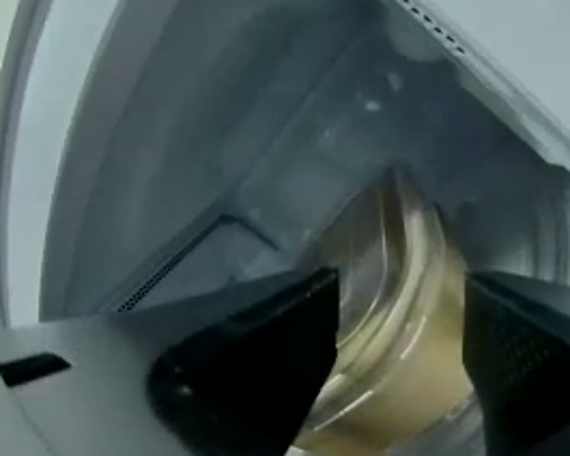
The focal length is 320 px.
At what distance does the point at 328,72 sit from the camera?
28.7 cm

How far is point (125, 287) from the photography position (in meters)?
0.277

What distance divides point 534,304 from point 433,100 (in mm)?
247

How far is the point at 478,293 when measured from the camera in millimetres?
84

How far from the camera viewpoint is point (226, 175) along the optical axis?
0.347 metres

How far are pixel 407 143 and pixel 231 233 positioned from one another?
0.741ft

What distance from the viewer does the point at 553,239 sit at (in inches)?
4.97

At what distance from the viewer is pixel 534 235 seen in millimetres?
138

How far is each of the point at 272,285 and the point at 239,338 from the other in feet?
0.086

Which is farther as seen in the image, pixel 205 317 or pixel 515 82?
pixel 205 317

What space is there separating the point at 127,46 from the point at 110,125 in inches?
1.12

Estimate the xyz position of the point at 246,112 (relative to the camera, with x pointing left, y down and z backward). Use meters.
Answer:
(0.035, -0.091, -0.262)

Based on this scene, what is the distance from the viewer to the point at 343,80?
0.289 metres

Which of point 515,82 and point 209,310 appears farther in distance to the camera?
point 209,310

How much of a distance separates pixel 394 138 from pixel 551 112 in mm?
272

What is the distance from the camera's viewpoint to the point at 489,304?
78 millimetres

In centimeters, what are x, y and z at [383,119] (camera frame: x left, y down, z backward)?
(-9.3, -10.3, -29.3)

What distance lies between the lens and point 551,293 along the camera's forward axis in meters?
0.066

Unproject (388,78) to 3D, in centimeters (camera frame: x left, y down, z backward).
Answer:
(-9.2, -13.7, -26.9)

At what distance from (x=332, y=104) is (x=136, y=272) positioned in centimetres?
23.3
